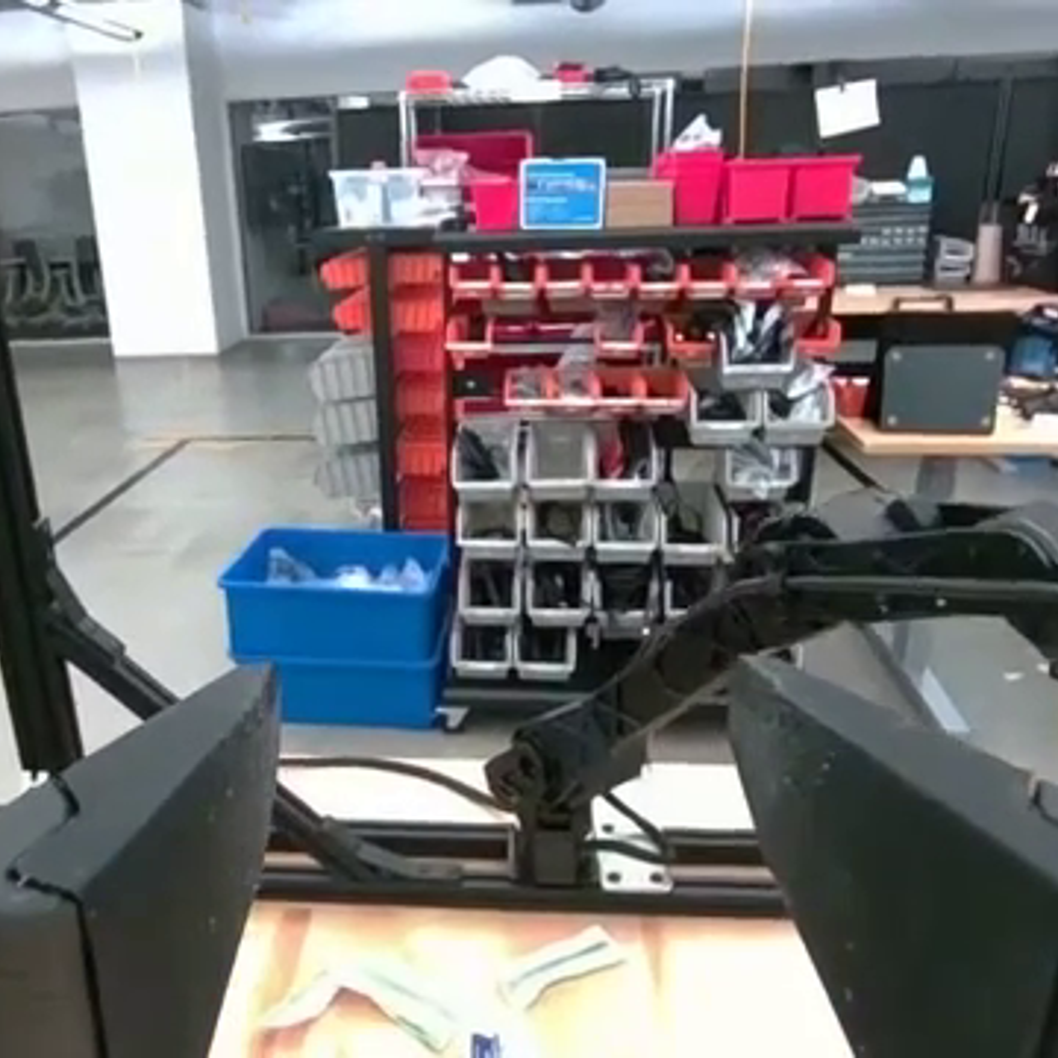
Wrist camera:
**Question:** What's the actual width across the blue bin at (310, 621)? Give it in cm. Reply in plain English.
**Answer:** The width of the blue bin at (310, 621) is 53.9 cm.

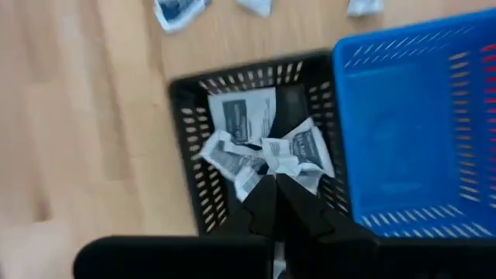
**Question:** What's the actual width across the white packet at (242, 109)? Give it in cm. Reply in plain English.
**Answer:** The width of the white packet at (242, 109) is 5.2 cm.

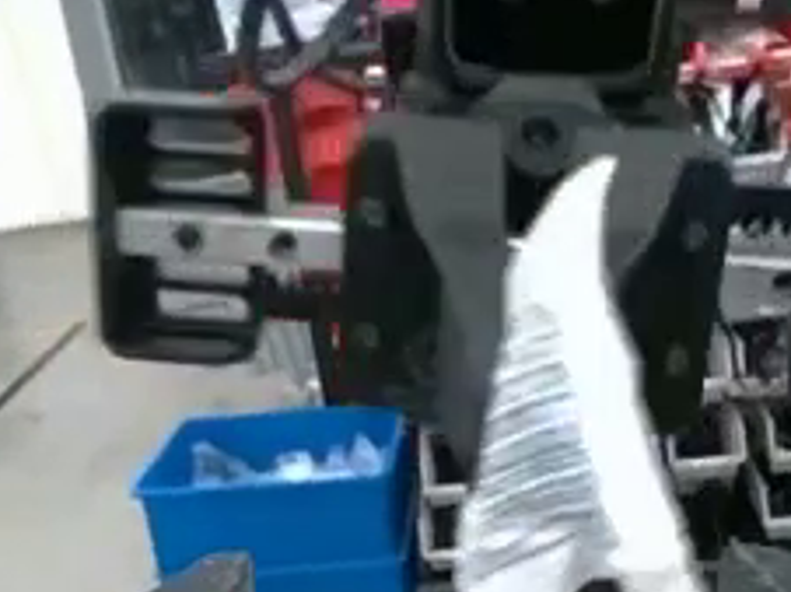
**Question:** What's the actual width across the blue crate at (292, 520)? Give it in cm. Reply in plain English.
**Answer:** The width of the blue crate at (292, 520) is 55.1 cm.

